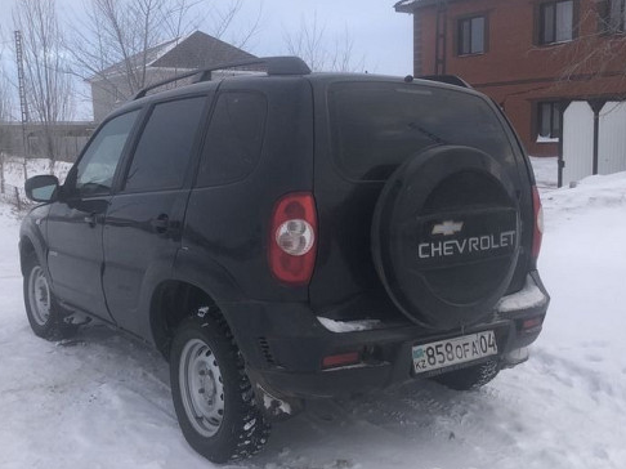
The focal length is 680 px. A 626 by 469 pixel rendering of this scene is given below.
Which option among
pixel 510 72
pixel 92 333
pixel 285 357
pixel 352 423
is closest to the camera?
pixel 285 357

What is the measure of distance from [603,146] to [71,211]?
15.7m

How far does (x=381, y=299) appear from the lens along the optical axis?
9.82 feet

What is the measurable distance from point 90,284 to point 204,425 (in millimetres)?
1459

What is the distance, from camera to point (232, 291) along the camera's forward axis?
304 cm

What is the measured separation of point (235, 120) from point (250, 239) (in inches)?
27.0

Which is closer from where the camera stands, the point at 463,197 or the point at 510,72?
the point at 463,197

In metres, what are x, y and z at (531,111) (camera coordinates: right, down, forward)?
(7.24, -4.08, 22.36)

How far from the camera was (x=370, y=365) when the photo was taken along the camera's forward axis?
2925mm

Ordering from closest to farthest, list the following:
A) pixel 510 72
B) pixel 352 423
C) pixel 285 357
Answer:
1. pixel 285 357
2. pixel 352 423
3. pixel 510 72

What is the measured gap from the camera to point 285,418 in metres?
3.14

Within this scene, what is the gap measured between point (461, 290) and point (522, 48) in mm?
21306

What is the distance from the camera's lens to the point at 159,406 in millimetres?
4055

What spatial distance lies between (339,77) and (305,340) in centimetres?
124

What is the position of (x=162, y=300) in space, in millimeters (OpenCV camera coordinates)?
(-810, 360, 3708)

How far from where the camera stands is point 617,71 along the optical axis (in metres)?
19.9

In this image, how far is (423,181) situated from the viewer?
2.90 metres

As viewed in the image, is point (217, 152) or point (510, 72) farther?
point (510, 72)

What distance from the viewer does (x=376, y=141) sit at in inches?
122

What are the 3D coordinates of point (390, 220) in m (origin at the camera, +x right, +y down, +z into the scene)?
(0.33, -0.06, 2.84)

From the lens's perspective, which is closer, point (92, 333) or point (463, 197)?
point (463, 197)

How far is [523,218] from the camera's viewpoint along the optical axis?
361 centimetres

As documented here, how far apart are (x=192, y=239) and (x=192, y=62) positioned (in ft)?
44.0
